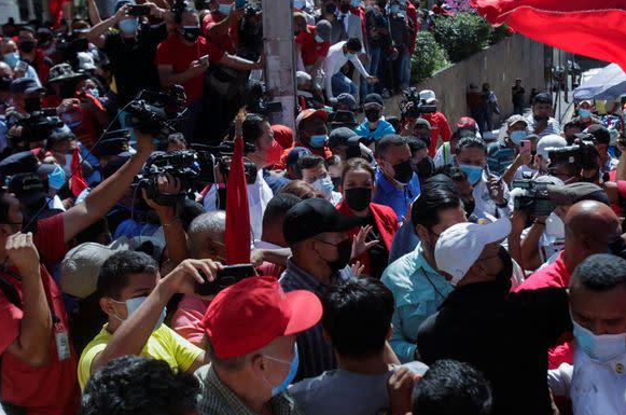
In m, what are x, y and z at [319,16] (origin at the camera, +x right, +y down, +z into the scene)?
(0.12, -3.37, 13.94)

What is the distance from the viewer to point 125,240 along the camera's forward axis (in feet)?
14.1

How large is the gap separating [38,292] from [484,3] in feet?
10.3

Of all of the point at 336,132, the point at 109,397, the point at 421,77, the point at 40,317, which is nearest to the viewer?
the point at 109,397

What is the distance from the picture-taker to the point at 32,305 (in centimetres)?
330

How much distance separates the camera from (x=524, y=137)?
7.98 meters

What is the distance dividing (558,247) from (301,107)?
15.4 feet

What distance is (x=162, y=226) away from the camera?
4.56 meters

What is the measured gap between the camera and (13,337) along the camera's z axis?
3317mm

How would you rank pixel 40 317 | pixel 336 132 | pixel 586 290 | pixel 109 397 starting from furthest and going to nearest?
pixel 336 132 → pixel 40 317 → pixel 586 290 → pixel 109 397

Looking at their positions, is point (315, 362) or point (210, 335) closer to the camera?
point (210, 335)

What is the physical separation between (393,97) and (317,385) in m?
12.5

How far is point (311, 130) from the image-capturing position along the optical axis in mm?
7565

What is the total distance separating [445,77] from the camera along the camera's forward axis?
20128 mm

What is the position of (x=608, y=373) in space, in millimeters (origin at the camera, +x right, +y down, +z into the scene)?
(1064, 598, 2825)

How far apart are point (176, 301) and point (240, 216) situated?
558mm

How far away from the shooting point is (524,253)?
178 inches

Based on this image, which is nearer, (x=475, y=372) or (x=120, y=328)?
(x=475, y=372)

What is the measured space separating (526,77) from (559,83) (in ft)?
27.2

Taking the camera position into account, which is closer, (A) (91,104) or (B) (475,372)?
(B) (475,372)

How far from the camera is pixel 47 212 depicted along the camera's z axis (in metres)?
4.60

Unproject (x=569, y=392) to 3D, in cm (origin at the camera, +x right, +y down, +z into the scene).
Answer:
(103, 74, 315)

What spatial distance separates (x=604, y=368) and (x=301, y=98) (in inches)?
257
